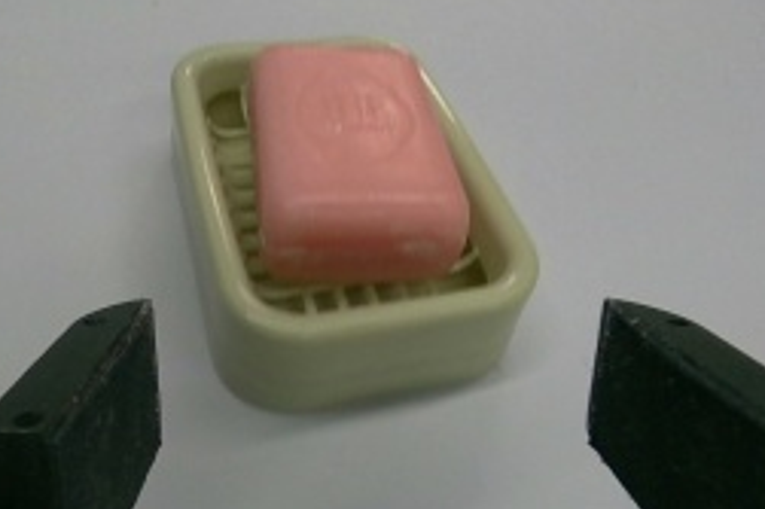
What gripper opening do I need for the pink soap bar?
My estimate is 2.0 inches.
